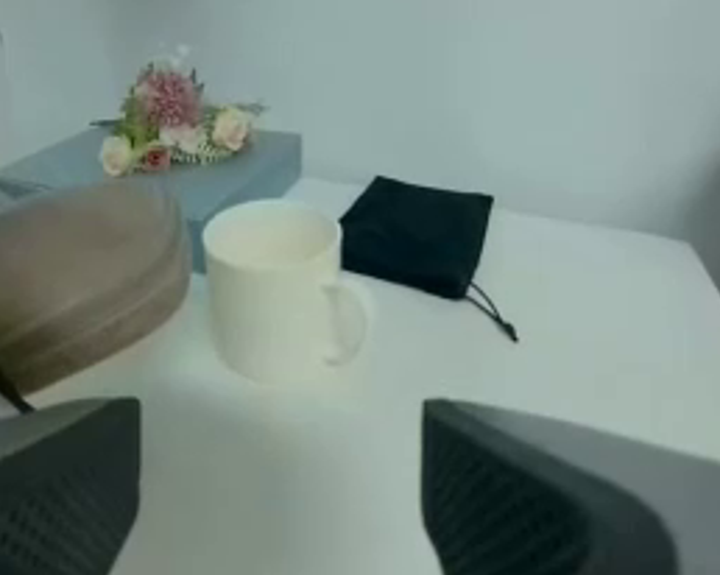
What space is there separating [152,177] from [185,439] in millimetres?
266

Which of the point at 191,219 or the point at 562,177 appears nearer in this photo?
the point at 191,219

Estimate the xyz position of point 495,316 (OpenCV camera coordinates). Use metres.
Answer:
(0.107, 0.025, 0.341)

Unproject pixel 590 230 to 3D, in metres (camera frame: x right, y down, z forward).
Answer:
(0.265, -0.056, 0.469)

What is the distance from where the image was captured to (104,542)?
0.075 m

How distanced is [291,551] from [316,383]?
0.106 m

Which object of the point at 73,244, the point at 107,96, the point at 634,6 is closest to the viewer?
the point at 73,244

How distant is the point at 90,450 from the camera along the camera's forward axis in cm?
7.1

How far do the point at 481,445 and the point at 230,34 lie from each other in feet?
1.929

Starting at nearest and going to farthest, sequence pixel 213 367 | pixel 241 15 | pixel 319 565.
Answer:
1. pixel 319 565
2. pixel 213 367
3. pixel 241 15

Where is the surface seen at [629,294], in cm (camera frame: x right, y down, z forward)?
(24.8, 1.5, 37.5)

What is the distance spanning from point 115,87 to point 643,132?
78.2 cm

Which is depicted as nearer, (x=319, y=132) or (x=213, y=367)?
(x=213, y=367)

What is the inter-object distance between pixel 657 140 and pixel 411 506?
1.588 feet

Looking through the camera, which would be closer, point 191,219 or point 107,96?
point 191,219

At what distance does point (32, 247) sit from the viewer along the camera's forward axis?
0.397 ft

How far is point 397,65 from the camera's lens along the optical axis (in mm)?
469

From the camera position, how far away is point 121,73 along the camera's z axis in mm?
560

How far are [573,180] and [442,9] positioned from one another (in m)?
0.259

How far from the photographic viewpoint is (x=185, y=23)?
492mm

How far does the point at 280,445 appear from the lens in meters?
0.239

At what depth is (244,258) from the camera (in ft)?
0.889

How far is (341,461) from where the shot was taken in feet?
0.775
